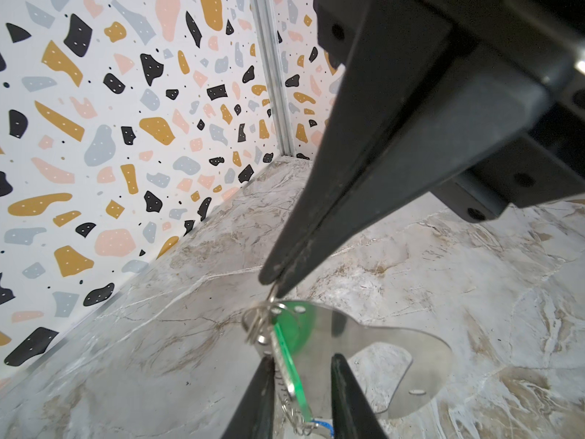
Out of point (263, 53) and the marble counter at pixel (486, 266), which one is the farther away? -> Point (263, 53) is the more distant one.
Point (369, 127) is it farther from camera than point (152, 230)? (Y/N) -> N
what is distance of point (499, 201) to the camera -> Looks like 93 millimetres.
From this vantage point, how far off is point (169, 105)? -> Roughly 482 millimetres.
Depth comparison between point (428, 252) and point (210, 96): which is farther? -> Point (210, 96), by depth.
